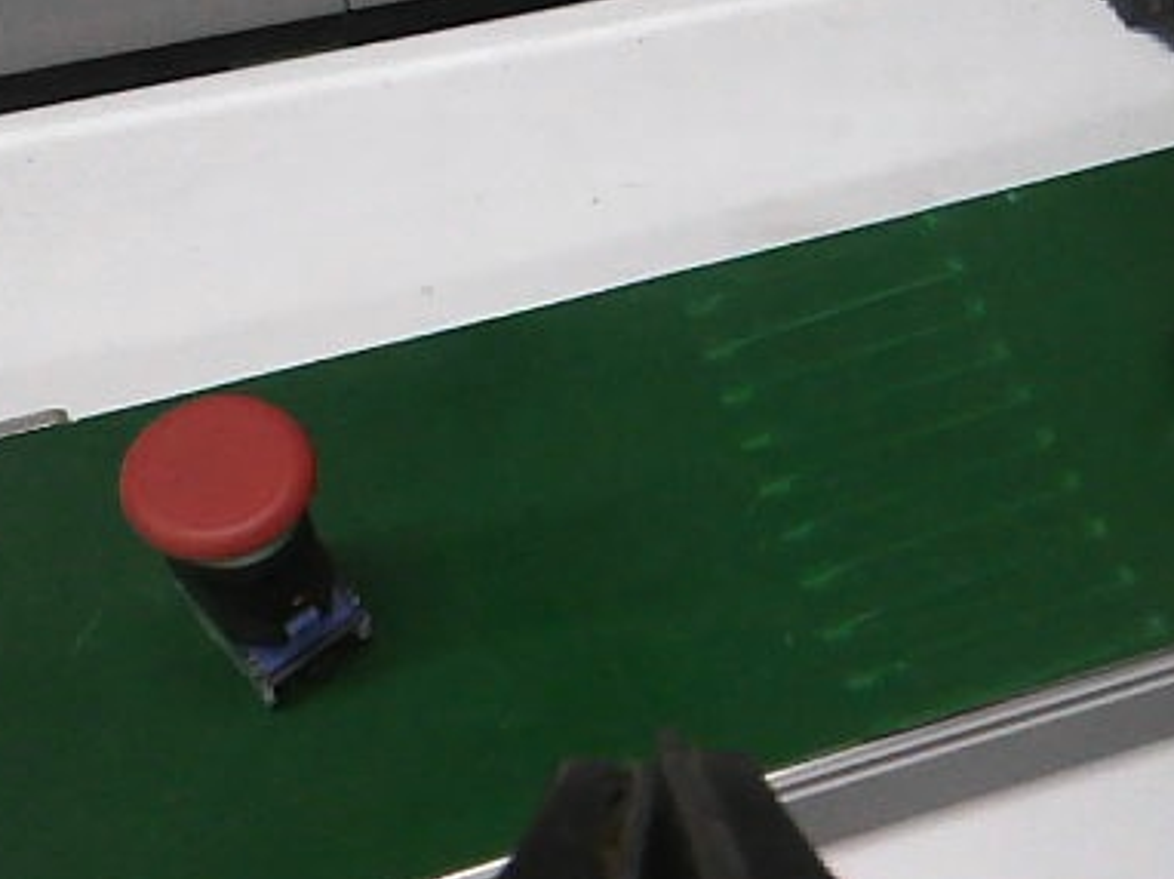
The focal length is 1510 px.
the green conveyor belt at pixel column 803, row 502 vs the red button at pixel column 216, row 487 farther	The green conveyor belt.
